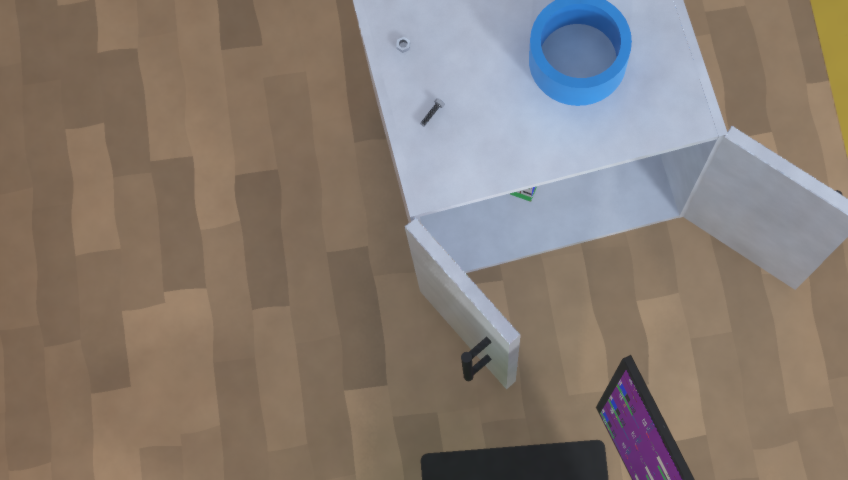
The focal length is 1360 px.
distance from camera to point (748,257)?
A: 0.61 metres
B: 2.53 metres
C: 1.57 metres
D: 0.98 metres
C
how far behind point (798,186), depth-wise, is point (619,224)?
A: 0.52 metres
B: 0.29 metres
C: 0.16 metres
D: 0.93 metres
B
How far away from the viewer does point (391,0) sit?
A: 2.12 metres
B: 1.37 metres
B
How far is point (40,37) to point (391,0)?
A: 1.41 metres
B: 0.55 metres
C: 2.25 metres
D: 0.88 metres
B
